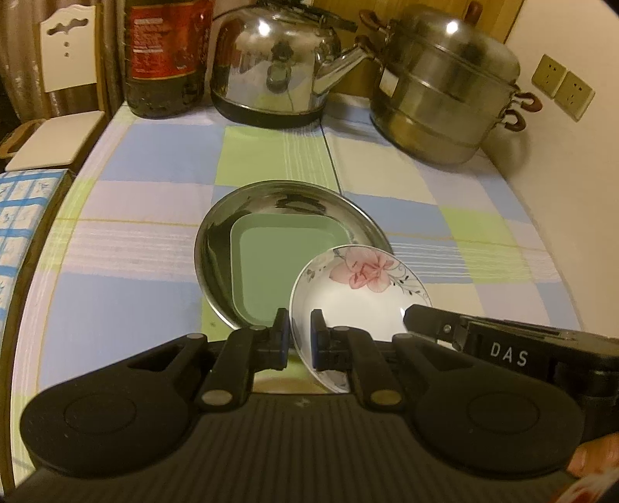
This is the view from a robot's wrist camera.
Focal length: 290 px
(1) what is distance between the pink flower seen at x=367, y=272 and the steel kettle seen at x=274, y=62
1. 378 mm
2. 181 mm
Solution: 1
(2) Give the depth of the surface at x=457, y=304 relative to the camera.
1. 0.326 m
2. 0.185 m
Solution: 1
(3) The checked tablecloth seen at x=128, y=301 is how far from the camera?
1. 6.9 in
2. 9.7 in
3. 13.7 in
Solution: 2
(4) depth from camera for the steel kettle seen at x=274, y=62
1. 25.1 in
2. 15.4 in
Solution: 2
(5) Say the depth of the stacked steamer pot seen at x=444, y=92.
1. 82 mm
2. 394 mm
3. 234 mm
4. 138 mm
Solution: 2
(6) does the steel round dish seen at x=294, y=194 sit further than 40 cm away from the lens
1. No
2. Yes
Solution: 1
